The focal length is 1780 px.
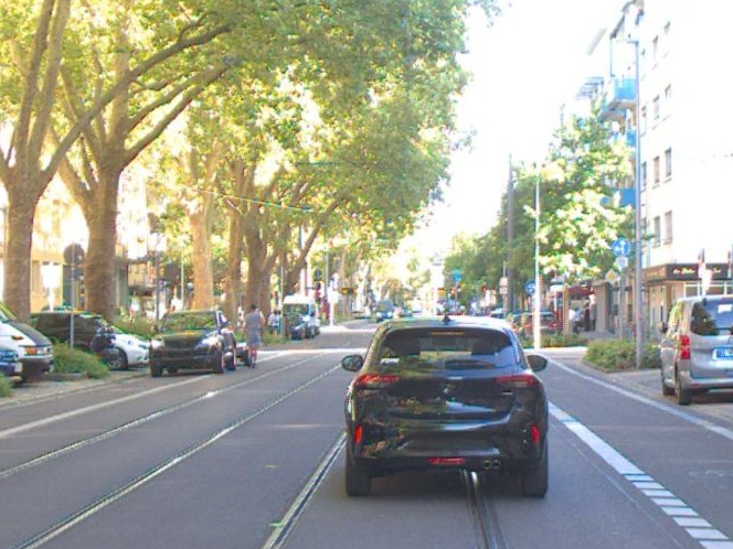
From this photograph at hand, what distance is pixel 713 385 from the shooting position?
1256 inches

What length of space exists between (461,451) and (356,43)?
109 feet

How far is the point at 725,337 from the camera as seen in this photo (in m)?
31.4

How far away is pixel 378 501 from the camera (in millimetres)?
14345

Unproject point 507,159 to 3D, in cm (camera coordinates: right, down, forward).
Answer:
(625, -490, 7896)

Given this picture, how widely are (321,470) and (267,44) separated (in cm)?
3008

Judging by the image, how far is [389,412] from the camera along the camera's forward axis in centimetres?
1406

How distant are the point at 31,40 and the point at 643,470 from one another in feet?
115

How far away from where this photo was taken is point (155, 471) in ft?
57.5

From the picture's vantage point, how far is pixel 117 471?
17.4 meters

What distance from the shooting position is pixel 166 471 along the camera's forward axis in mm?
17415

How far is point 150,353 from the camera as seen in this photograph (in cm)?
5169

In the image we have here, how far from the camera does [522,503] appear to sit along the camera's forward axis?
14285mm

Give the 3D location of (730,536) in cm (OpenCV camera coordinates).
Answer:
(258, 178, 1252)

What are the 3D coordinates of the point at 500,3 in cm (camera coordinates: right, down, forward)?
(438, -840, 5787)
